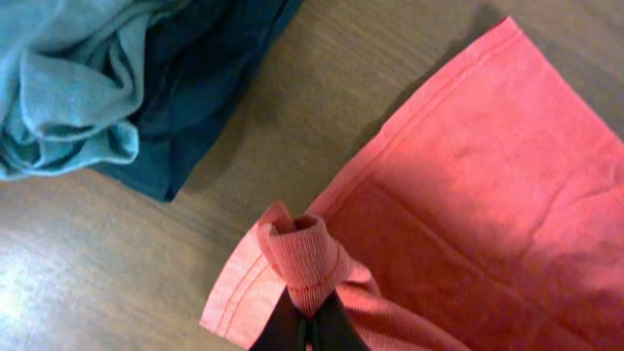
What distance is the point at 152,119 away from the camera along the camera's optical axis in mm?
165

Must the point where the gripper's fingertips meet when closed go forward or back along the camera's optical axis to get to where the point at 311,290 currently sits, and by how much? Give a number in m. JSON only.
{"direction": "back", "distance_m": 0.018}

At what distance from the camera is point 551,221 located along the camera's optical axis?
24.4cm

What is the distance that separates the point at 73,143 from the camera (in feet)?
0.47

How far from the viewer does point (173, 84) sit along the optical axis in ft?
0.58

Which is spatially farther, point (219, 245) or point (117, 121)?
point (219, 245)

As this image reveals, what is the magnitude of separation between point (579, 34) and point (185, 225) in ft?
1.12

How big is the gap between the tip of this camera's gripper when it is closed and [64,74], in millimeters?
123

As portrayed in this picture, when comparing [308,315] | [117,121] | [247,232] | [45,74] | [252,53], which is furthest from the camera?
[247,232]

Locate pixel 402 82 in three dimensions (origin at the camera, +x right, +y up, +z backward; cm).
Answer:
(6.8, 7.1, -23.9)

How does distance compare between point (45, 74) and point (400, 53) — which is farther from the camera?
point (400, 53)

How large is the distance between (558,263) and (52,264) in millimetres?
368

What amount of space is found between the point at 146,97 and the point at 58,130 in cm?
3.9

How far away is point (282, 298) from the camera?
7.6 cm

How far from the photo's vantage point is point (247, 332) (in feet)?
0.71

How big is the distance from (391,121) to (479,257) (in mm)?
123

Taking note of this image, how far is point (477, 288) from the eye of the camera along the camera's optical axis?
23.6cm

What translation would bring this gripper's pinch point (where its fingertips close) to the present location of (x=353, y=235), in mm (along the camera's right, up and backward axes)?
(30, -9, -135)

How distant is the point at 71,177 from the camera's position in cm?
21.5

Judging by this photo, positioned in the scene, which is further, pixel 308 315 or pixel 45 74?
pixel 45 74

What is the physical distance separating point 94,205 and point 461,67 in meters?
0.28

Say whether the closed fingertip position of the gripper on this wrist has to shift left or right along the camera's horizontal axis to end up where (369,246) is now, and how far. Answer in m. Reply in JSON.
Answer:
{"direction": "right", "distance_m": 0.042}

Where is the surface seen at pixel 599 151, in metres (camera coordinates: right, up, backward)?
(0.223, 0.019, -0.244)

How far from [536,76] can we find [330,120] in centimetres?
16.5

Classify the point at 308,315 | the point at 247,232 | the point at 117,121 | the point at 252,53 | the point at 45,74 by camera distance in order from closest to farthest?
the point at 308,315, the point at 45,74, the point at 117,121, the point at 252,53, the point at 247,232

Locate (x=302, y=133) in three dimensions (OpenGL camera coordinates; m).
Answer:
(-0.007, 0.031, -0.231)

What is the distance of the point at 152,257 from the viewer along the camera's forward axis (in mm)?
218
